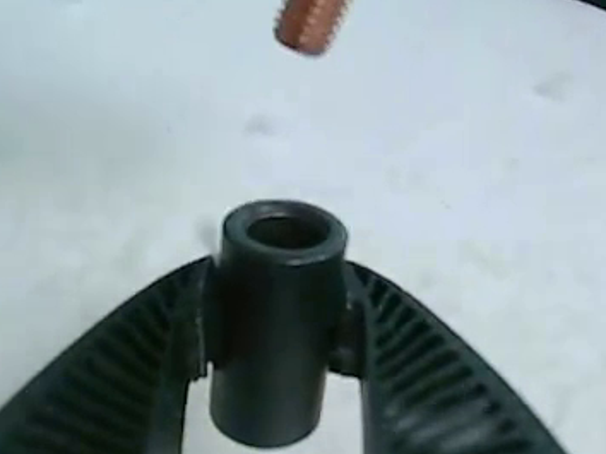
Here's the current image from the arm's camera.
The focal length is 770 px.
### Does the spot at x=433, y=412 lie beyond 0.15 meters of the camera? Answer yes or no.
No.

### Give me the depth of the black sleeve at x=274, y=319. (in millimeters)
121

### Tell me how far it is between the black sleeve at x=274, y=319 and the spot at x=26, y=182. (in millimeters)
200

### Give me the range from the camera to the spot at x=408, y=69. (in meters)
0.369

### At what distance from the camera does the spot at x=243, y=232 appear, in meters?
0.123

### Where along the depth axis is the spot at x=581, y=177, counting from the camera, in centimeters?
32.2

